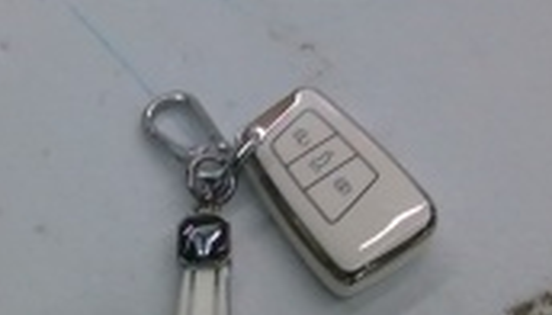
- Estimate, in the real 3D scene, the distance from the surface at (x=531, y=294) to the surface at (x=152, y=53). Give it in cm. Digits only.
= 15.8
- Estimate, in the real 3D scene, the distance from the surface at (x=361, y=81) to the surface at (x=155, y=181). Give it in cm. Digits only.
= 8.6
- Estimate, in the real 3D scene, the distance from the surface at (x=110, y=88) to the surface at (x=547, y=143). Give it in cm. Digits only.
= 15.6
